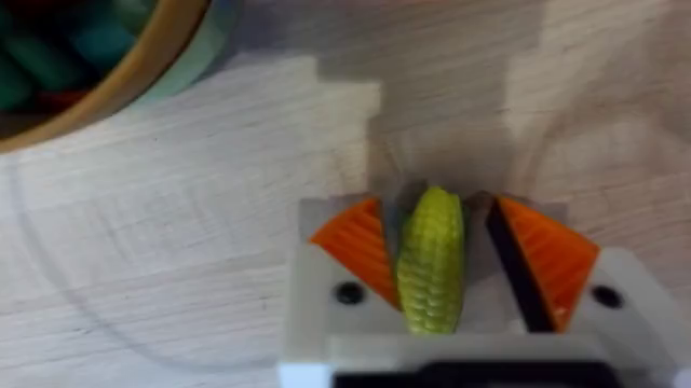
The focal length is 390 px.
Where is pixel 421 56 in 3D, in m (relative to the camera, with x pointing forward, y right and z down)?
(0.180, 0.036, -0.065)

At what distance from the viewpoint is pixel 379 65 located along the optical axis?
0.593 ft

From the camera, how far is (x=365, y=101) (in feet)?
0.61

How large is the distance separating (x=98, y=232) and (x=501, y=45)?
8.54 inches

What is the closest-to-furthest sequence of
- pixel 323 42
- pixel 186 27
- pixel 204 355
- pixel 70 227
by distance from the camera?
pixel 186 27 → pixel 323 42 → pixel 70 227 → pixel 204 355

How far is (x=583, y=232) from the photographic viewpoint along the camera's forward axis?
0.20 meters

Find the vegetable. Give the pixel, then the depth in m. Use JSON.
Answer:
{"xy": [433, 259], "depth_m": 0.178}

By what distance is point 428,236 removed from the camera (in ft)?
0.59

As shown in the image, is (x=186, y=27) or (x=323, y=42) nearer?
(x=186, y=27)

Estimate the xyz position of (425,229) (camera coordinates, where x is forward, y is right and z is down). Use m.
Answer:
(0.179, 0.038, 0.014)

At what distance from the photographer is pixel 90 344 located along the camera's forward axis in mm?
220

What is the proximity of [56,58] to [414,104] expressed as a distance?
0.459 feet

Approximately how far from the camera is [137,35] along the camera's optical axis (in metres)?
0.12

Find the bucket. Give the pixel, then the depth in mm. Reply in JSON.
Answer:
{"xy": [97, 54], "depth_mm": 139}

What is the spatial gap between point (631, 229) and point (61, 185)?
0.29 meters

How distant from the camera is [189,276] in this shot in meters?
0.21

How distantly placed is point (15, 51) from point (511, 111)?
0.19m

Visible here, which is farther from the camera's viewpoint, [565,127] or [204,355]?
[204,355]

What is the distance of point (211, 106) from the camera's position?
0.18m
